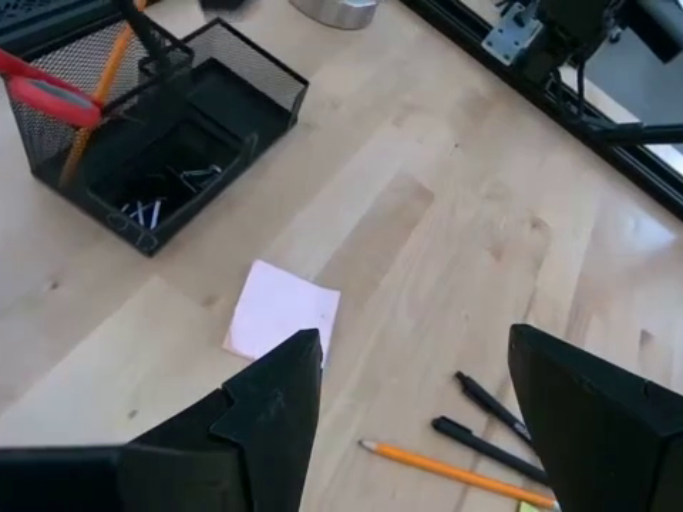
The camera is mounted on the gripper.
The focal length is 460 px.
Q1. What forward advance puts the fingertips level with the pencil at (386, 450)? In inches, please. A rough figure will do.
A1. 7in

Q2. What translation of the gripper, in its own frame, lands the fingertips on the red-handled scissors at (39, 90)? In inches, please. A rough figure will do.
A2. left 7in, up 2in, forward 5in

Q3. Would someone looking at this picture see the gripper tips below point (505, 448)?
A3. no

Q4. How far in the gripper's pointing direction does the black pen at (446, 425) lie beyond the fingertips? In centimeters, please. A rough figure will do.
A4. 20cm

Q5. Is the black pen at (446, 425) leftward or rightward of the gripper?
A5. right

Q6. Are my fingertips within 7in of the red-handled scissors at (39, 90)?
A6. no

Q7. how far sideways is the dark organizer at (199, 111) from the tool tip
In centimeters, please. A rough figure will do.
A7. left 14cm

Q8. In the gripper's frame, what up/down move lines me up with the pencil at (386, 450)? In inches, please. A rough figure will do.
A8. down 7in

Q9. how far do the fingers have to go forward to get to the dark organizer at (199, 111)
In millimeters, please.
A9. 279mm

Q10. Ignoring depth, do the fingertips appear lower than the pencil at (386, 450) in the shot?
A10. no

